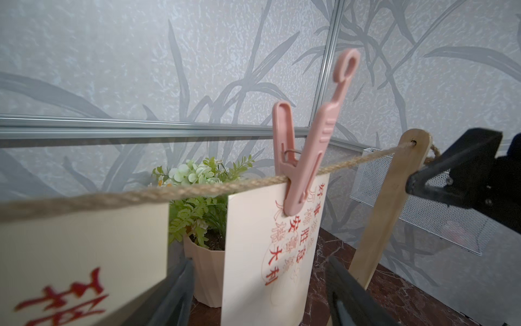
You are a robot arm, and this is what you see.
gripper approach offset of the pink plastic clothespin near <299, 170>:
1.7cm.
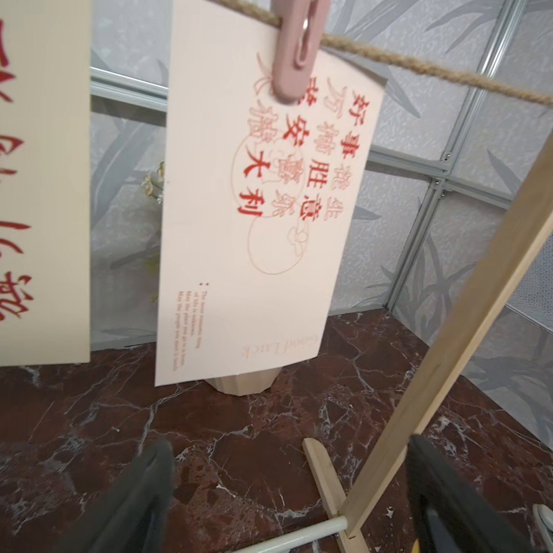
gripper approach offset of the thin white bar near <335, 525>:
13.9cm.
